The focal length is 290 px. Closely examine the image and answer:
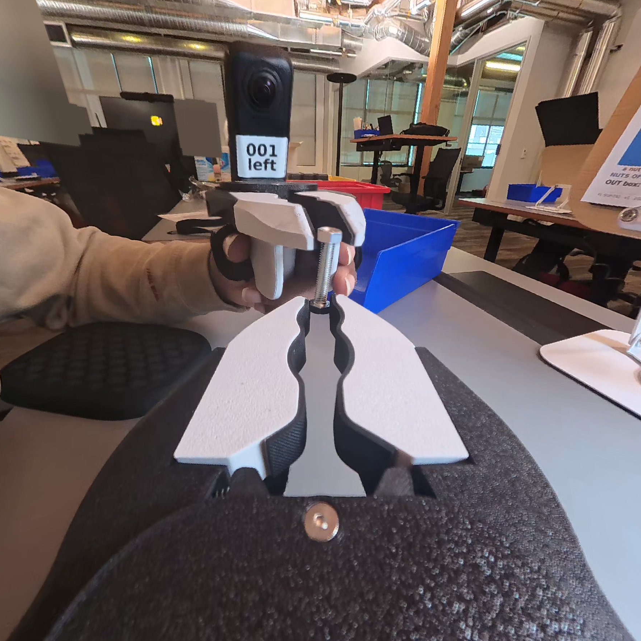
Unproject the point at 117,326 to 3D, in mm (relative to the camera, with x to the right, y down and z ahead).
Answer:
(-235, 7, 336)

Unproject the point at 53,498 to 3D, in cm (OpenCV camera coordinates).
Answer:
(-17.5, 11.6, 19.1)

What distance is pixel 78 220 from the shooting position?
255.8 centimetres

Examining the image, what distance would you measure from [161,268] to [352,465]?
0.299 metres

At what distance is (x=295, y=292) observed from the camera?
0.701 ft

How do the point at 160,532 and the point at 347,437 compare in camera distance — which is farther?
the point at 347,437

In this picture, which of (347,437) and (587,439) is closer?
(347,437)

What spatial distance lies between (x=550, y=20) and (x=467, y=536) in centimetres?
555.6

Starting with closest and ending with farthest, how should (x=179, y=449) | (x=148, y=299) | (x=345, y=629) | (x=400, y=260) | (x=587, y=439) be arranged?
(x=345, y=629)
(x=179, y=449)
(x=587, y=439)
(x=148, y=299)
(x=400, y=260)

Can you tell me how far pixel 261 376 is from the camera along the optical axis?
0.084 meters

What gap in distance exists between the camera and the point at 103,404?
0.243 meters

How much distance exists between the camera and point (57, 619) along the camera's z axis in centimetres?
4.3

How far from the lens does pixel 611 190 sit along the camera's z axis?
281 mm

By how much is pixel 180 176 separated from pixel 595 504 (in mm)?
2577

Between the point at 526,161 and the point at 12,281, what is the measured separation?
5890 mm

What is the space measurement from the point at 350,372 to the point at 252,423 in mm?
31

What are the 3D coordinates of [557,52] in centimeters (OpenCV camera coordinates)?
(312.1, -353.3, 378.5)

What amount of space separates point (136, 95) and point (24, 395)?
675.5 cm

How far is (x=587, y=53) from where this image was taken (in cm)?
368.9

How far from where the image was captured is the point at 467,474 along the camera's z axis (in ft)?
0.199

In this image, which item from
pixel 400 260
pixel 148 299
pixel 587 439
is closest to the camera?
pixel 587 439

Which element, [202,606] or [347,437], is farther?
[347,437]

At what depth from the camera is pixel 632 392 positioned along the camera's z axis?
0.933 ft
